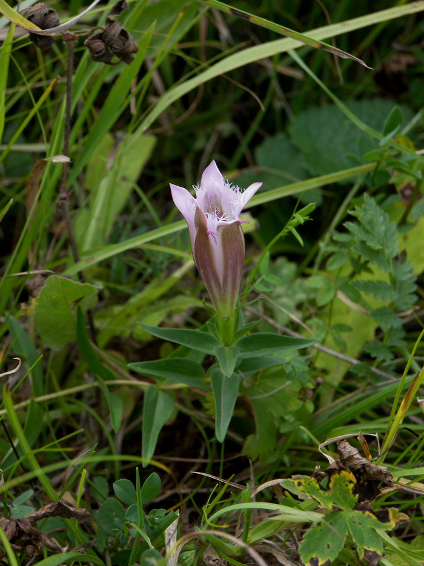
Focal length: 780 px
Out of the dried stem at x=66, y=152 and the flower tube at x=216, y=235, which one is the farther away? the dried stem
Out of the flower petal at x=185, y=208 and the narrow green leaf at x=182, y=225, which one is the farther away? the narrow green leaf
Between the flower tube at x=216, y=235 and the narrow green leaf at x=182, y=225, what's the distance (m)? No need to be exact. roughly 0.05m
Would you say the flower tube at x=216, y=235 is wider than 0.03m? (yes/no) no
